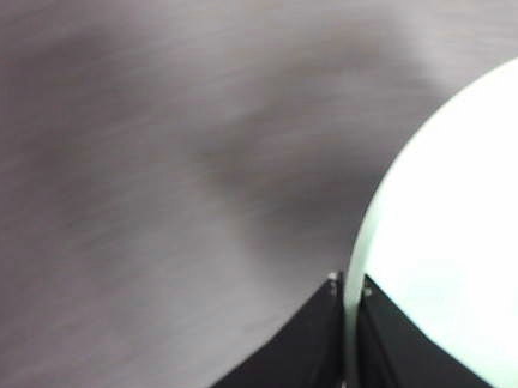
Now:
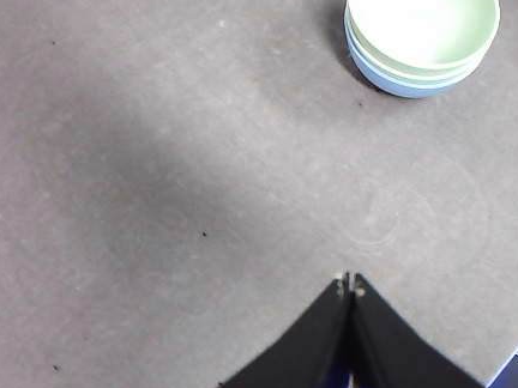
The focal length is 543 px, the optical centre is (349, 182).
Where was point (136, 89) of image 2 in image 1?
[213, 14]
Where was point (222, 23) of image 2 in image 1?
out of view
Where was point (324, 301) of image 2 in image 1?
on the gripper
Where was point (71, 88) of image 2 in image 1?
out of view
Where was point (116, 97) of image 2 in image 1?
[177, 17]
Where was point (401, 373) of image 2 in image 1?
on the gripper
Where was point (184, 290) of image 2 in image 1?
out of view
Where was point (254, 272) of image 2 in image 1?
out of view
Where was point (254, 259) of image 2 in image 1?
hidden
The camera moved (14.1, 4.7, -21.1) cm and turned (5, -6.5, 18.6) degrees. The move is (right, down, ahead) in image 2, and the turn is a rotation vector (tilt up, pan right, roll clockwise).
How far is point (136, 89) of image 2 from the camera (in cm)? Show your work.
In image 1: (213, 14)
Lens distortion: small
Without the rotation = (213, 14) rotated by (-5, 6.5, -18.6) degrees = (241, 107)
Disparity in x = 241 - 136 = 105 px
Pixels from centre = 241 - 349 = -108 px
Depth = (focal length · move right - pixels from centre · move ahead) / disparity = (543 · 14.1 - (-108) · (-21.1)) / 105 = (7656.3 - 2278.8) / 105 = 5377.5 / 105 = 51.2 cm
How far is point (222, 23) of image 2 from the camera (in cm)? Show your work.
In image 1: out of view, so can't triangulate
Estimated depth ≈ 55.8 cm
